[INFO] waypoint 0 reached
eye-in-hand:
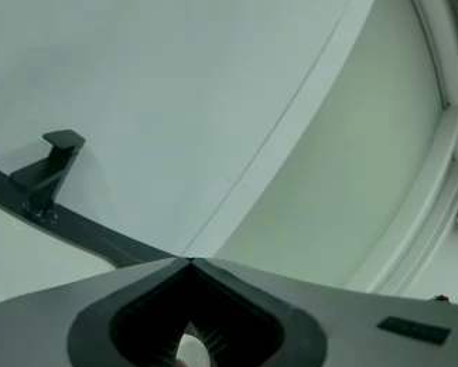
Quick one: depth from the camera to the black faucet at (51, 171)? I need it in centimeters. The black faucet at (51, 171) sits about 28.3 cm away.
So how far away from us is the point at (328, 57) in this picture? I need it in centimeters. Approximately 53.0 cm.
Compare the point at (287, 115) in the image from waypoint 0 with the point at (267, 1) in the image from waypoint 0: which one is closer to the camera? The closer one is the point at (267, 1) in the image from waypoint 0.
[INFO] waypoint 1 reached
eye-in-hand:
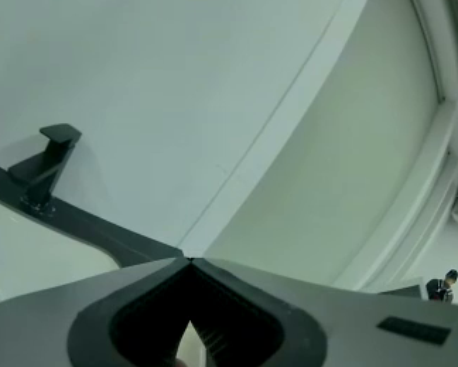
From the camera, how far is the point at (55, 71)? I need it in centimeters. 28.6 cm, roughly.
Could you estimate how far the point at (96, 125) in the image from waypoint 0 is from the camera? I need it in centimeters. It's 36.2 cm away.
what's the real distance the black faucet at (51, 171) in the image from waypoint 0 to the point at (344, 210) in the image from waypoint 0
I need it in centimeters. Straight line: 126.9 cm.
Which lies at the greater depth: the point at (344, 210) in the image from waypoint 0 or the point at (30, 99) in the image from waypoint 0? The point at (344, 210) in the image from waypoint 0, I'd say.
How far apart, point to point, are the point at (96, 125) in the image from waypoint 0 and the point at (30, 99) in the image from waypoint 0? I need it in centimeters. Roughly 14.8 cm in a straight line.
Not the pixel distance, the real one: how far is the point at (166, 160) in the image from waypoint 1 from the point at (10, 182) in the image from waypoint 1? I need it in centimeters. About 35.1 cm, straight-line.
